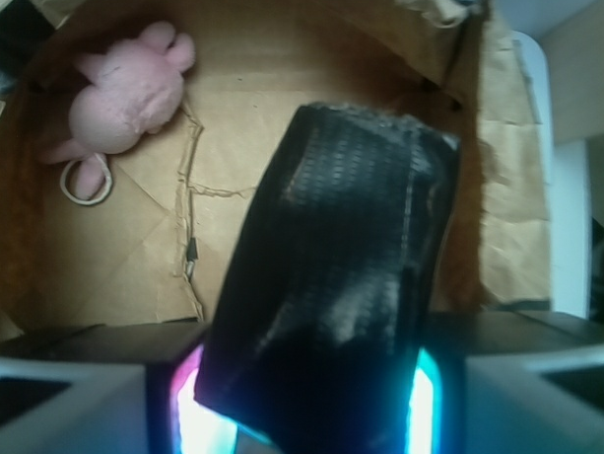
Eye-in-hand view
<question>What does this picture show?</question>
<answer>A gripper holds a black textured object over an open brown paper or cardboard container with a small pink toy inside.</answer>
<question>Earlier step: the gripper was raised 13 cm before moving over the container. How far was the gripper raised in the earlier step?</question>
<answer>The gripper was raised 13 cm.</answer>
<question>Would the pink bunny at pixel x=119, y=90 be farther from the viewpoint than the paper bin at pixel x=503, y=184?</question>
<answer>yes</answer>
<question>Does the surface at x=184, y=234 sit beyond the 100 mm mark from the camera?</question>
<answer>yes</answer>
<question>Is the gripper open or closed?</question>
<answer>Closed around a black object</answer>
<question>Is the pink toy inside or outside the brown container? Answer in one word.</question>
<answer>Inside</answer>
